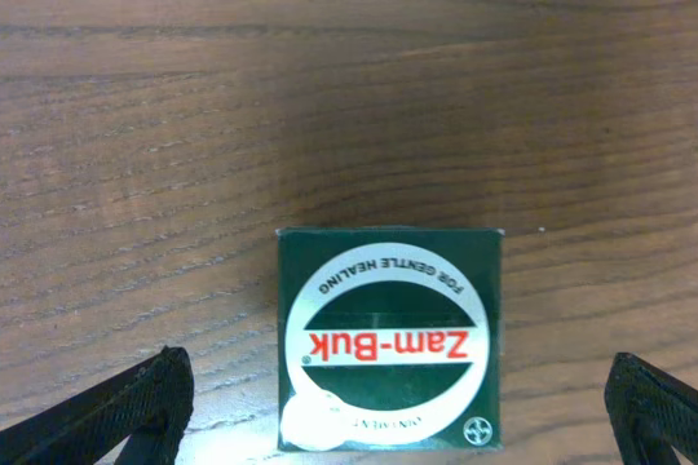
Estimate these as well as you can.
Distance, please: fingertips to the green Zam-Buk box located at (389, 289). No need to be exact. Around 3 centimetres.
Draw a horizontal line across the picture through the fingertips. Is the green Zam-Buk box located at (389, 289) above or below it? Above.
